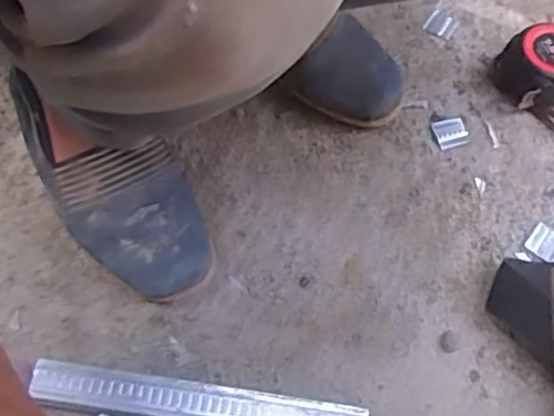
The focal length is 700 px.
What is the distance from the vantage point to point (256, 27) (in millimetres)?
207

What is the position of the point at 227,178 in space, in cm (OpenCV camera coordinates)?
(-4.2, -2.5, 59.1)

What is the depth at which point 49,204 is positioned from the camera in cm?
56.6

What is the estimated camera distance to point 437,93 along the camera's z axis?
2.107ft

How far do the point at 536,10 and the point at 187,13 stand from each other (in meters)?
0.603

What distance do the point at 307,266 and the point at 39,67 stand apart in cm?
33.5

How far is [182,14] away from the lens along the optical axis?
0.197 m

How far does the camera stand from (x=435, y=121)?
62.6 cm

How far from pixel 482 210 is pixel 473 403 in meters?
0.162

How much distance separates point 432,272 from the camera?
1.817 feet

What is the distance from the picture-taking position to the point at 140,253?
0.515m

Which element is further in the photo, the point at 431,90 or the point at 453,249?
the point at 431,90

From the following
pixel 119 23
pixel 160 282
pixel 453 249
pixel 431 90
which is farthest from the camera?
pixel 431 90

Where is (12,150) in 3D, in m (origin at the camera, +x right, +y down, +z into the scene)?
(-0.224, -0.049, 0.593)

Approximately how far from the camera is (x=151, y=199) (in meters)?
0.529

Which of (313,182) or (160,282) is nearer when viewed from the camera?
(160,282)

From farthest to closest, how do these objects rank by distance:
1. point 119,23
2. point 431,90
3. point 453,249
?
1. point 431,90
2. point 453,249
3. point 119,23

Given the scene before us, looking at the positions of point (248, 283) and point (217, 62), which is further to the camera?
point (248, 283)

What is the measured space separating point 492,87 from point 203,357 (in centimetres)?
36.5

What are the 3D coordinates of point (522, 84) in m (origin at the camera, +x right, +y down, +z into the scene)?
(0.220, -0.110, 0.617)

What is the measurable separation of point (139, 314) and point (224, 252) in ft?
0.268

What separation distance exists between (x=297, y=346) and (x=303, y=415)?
0.055 metres

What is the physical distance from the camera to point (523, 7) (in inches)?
27.71
